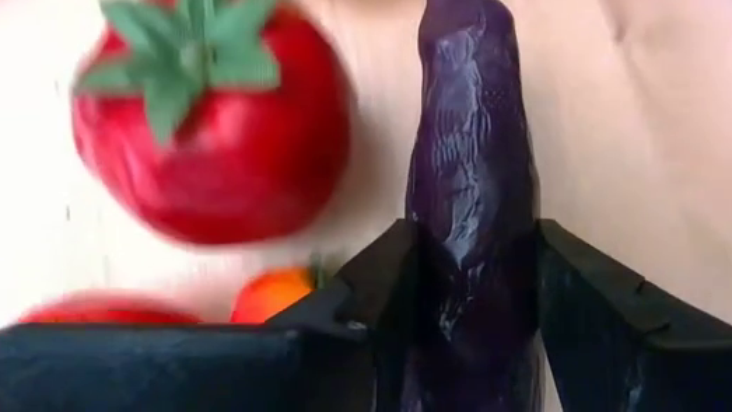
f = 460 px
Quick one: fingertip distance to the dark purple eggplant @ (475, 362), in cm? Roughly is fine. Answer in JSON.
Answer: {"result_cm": 3}
